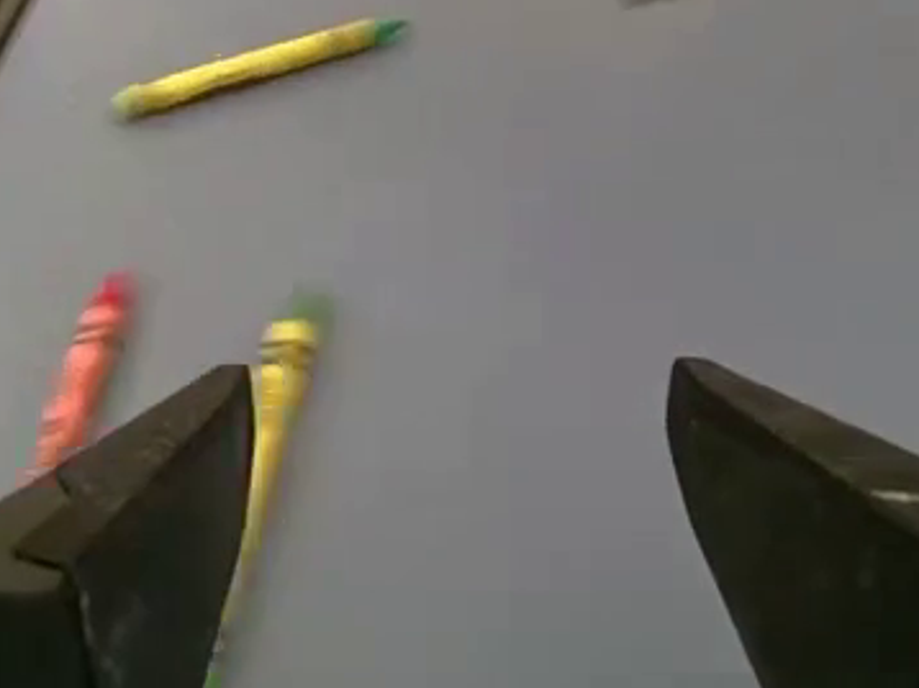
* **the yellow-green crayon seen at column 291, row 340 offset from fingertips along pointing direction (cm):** 7.6
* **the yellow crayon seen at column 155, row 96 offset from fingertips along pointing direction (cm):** 16.4
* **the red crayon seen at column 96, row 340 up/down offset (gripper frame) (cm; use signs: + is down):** 3.2
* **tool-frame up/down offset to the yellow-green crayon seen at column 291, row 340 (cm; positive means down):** 2.6
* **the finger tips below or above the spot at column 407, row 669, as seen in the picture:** above
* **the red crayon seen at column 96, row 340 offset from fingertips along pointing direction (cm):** 8.8
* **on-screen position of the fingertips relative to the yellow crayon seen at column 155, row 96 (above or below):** below
